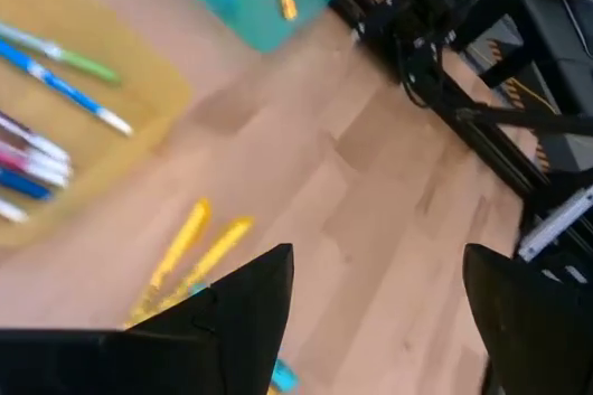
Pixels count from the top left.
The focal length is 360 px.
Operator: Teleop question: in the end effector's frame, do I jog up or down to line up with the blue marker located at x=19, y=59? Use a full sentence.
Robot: In the gripper frame, the vertical direction toward the blue marker located at x=19, y=59 is up.
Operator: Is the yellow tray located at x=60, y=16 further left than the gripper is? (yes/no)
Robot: Yes.
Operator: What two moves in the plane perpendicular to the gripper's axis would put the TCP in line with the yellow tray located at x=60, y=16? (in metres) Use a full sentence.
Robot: To line the gripper up with the yellow tray located at x=60, y=16 in its own frame, it should move 0.269m left and 0.101m up.
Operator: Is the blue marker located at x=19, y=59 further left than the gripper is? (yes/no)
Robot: Yes.
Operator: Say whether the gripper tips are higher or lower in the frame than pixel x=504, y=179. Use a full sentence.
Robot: The gripper tips are lower in the frame.
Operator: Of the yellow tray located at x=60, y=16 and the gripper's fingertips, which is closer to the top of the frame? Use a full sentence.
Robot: The yellow tray located at x=60, y=16 is nearer the top of the frame than the gripper's fingertips.
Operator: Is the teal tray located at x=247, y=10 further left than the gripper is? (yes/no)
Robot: Yes.
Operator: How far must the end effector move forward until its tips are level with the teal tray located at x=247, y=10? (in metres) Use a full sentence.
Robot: Projected onto the approach axis, the distance from the fingertips to the teal tray located at x=247, y=10 comes to 0.399m.
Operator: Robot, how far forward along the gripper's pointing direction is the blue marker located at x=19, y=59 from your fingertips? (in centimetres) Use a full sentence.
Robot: Along where the gripper points, the separation between its tips and the blue marker located at x=19, y=59 is 22.5cm.
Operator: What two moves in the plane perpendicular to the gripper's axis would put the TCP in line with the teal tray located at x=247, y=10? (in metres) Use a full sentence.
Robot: To line the gripper up with the teal tray located at x=247, y=10 in its own frame, it should move 0.118m left and 0.120m up.
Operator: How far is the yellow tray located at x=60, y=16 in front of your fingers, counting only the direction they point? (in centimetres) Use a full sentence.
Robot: The forward offset of the yellow tray located at x=60, y=16 from the gripper's fingertips along the gripper's pointing direction is 27.8cm.
